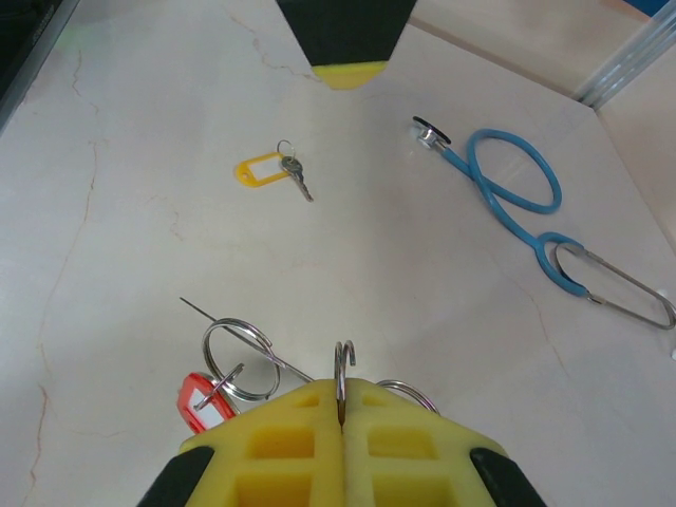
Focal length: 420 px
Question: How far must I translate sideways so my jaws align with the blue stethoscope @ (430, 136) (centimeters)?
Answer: Approximately 8.9 cm right.

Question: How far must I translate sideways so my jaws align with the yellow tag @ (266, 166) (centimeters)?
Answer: Approximately 5.7 cm left.

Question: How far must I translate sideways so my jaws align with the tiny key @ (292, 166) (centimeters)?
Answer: Approximately 3.9 cm left.

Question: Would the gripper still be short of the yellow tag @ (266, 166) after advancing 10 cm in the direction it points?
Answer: Yes

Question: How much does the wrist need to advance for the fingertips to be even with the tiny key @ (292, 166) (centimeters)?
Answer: 25.4 cm along the approach axis.

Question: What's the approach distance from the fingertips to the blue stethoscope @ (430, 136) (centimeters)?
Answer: Approx. 35.2 cm.

